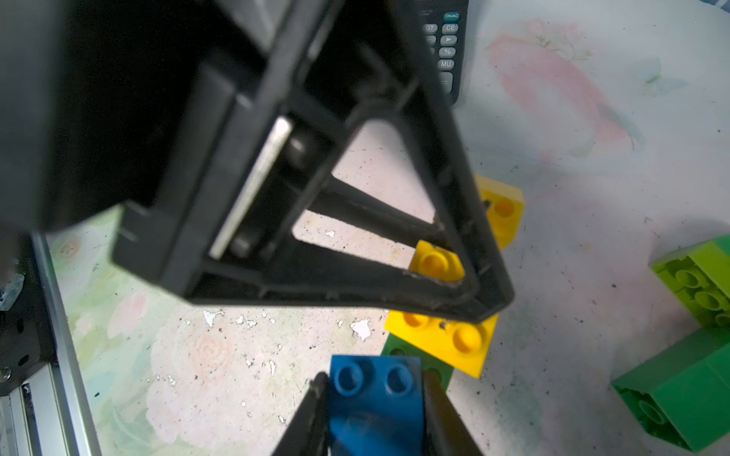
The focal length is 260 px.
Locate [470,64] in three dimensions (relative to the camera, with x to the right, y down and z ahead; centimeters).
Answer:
(11.7, -18.4, 29.5)

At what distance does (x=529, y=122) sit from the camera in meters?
0.26

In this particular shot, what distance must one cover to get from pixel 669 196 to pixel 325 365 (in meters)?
0.32

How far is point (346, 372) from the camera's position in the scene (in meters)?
0.08

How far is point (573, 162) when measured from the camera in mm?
241

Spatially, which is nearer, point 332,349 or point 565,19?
point 332,349

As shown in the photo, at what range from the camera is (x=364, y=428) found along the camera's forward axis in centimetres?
7.6

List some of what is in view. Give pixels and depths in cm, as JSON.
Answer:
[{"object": "blue brick", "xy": [375, 396], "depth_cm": 7.9}]

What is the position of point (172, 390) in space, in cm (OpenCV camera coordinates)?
(-17.0, 12.4, 22.1)

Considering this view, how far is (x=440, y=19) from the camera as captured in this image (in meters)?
0.29

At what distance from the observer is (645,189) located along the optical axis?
0.736 feet

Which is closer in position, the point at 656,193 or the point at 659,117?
the point at 656,193

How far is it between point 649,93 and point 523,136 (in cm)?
12.9

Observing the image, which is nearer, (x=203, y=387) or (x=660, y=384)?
(x=660, y=384)

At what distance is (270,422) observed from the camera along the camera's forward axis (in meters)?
0.20

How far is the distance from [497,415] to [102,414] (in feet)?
1.08

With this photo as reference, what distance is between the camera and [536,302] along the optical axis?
0.21 m

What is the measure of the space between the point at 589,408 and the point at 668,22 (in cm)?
38.4
